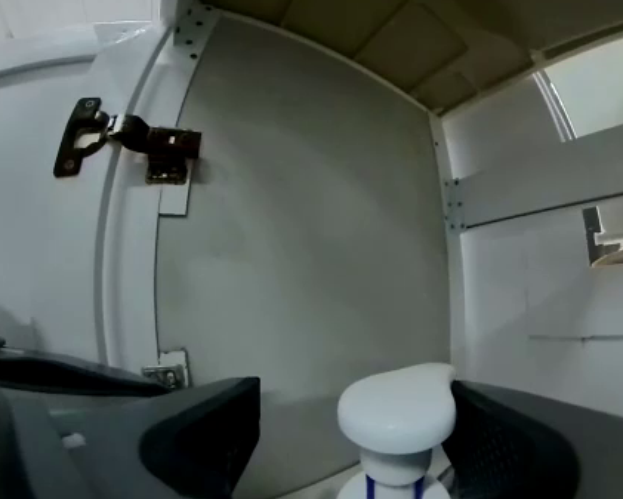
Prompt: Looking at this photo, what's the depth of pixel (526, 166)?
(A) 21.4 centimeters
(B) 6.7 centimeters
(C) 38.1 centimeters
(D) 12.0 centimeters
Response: (A)

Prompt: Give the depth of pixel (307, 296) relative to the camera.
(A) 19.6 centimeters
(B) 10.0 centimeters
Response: (A)

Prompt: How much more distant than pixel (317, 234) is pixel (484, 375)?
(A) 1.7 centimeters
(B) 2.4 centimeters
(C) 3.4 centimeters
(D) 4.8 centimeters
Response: (D)

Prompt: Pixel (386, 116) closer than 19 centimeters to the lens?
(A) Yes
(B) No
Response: (B)

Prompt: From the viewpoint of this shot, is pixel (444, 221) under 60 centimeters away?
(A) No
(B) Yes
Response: (B)

